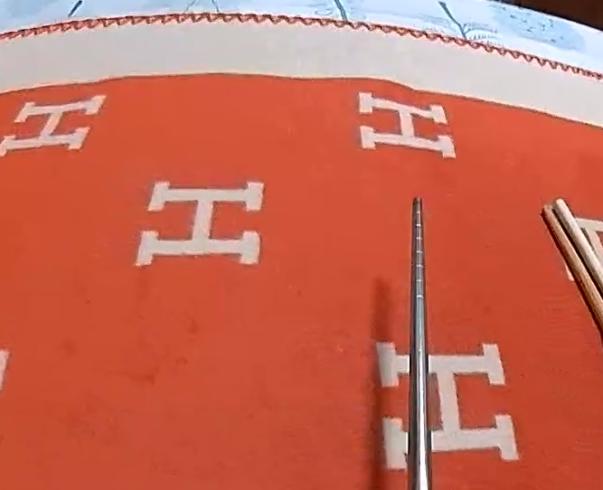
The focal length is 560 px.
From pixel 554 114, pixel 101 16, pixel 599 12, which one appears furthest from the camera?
pixel 599 12

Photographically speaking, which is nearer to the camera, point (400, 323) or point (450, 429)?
point (450, 429)

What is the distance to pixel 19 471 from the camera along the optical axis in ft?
0.485

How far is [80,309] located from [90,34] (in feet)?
0.700

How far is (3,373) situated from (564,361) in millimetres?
205

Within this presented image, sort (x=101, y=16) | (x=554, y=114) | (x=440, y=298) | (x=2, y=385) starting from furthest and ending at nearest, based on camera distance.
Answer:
1. (x=101, y=16)
2. (x=554, y=114)
3. (x=440, y=298)
4. (x=2, y=385)

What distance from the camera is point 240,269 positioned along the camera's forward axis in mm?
204

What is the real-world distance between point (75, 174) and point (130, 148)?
0.027 m

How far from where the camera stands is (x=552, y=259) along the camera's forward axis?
0.739 ft

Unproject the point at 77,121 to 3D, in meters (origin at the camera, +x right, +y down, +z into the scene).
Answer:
(-0.112, -0.066, 0.259)

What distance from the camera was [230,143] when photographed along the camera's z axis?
0.252 meters

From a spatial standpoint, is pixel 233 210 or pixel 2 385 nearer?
pixel 2 385

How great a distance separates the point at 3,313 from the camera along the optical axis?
0.607 feet

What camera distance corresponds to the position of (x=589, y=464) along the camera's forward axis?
16.2cm

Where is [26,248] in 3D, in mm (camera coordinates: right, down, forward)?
(-110, -5, 205)

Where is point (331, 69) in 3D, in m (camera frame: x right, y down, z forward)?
(0.013, -0.100, 0.303)

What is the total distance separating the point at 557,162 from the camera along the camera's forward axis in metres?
0.275

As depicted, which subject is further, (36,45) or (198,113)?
(36,45)

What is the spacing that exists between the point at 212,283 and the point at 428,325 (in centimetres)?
7.9

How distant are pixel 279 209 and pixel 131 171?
0.226ft

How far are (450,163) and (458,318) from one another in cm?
9.1

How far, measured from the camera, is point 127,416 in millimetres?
163

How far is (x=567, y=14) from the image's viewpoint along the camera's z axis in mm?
839
